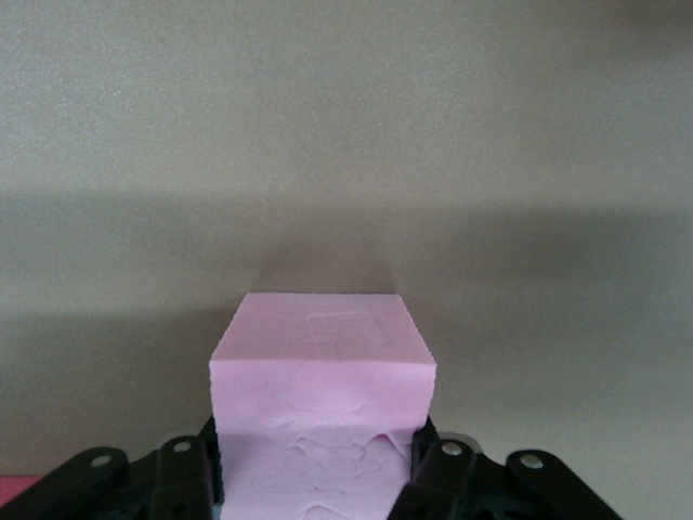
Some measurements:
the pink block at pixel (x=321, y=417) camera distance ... 4.4 inches
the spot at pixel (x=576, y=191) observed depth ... 6.5 inches
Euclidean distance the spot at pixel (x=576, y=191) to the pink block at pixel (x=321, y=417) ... 5.2 inches
